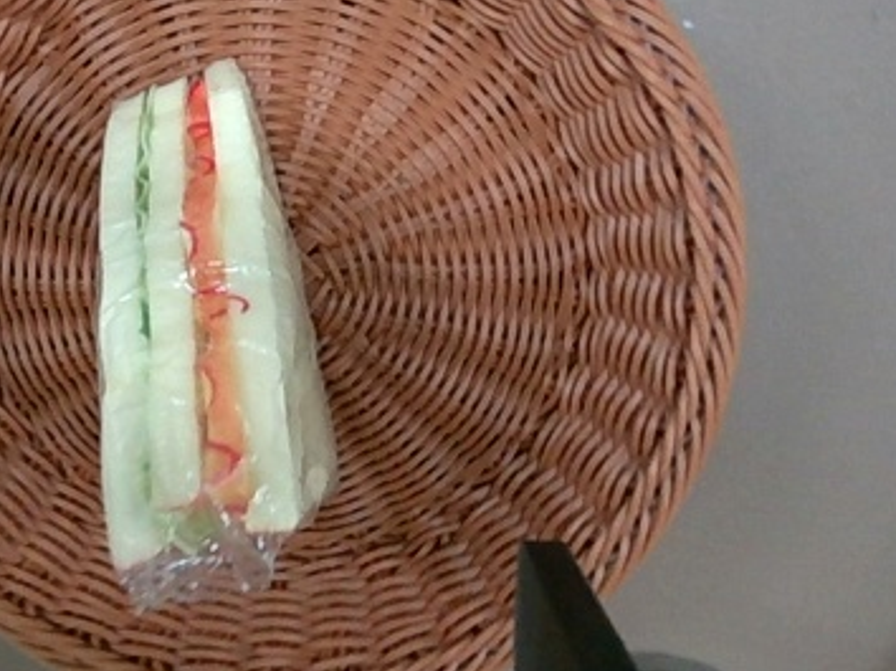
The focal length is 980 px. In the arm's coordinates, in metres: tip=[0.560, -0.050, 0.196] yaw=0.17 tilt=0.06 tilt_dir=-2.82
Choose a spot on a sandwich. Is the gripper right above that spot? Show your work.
Sandwich: at (208, 330)
Spot straight below the gripper: (278, 385)
Gap right in the image ≈ -0.019 m
Gap up in the image ≈ 0.012 m
Image right, in the arm's axes = (cos(yaw), sin(yaw)) = (cos(0.17), sin(0.17)) = (0.986, 0.169)
Image up, in the arm's axes = (-sin(yaw), cos(yaw)) = (-0.169, 0.986)
Move = gap right × image right + gap up × image up = -0.019 × (0.986, 0.169) + 0.012 × (-0.169, 0.986) = (-0.021, 0.009) m
New position = tip + move = (0.560, -0.050) + (-0.021, 0.009) = (0.539, -0.041) m
Length of the move = √((-0.021)² + 0.009²) = 0.023 m
Lined up (within 0.02 m)? 0.023 ≥ 0.02, so no
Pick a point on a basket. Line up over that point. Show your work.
Basket: at (555, 153)
Spot straight below the gripper: (278, 385)
Gap right in the image ≈ 0.087 m
Gap up in the image ≈ 0.051 m
Image right, in the arm's axes = (cos(yaw), sin(yaw)) = (cos(0.17), sin(0.17)) = (0.986, 0.169)
Image up, in the arm's axes = (-sin(yaw), cos(yaw)) = (-0.169, 0.986)
Move = gap right × image right + gap up × image up = 0.087 × (0.986, 0.169) + 0.051 × (-0.169, 0.986) = (0.077, 0.065) m
New position = tip + move = (0.560, -0.050) + (0.077, 0.065) = (0.637, 0.015) m
Length of the move = √(0.077² + 0.065²) = 0.101 m
Lined up before moving (within 0.02 m)? 0.101 ≥ 0.02, so no
